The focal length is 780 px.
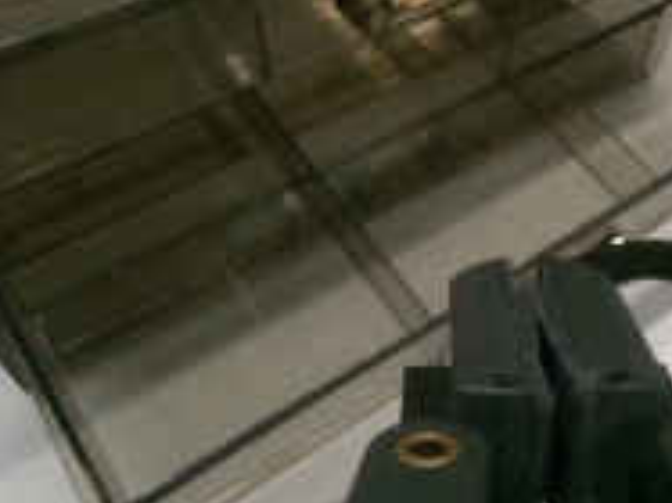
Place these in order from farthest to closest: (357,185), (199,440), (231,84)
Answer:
(357,185)
(199,440)
(231,84)

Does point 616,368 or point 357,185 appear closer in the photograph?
point 616,368

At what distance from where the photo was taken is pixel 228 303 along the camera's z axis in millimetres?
234

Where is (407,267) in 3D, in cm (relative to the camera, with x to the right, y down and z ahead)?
(2.2, 0.5, 23.8)

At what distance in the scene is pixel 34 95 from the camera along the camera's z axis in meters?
0.155

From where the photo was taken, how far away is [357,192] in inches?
9.24

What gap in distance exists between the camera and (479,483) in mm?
66

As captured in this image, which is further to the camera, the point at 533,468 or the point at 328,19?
the point at 328,19

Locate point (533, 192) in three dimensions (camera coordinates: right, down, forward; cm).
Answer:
(6.6, -2.0, 25.4)

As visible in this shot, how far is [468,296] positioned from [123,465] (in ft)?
0.452

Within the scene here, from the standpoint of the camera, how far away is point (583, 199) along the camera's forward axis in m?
0.251

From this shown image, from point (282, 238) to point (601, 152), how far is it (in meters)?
0.115

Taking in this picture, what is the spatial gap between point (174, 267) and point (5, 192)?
0.053m

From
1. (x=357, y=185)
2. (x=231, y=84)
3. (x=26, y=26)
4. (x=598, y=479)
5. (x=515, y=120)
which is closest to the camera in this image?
(x=598, y=479)

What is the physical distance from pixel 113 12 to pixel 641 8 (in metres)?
0.173

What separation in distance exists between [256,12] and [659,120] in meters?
0.167

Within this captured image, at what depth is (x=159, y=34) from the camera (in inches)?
6.28

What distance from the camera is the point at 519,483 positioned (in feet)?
0.255

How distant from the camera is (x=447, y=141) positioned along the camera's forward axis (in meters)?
0.242

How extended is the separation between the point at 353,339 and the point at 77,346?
74 millimetres

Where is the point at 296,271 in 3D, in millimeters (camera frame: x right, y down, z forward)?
(-11, 6, 240)

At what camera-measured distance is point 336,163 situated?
0.227m
